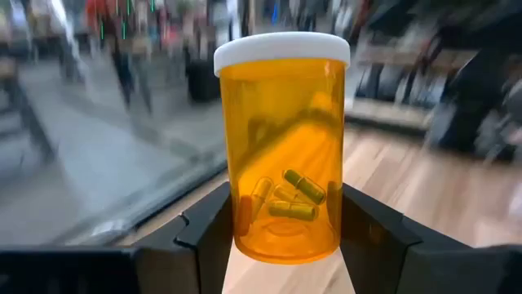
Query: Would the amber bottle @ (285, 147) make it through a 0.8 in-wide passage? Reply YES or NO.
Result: NO
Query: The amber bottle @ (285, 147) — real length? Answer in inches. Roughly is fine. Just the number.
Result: 3
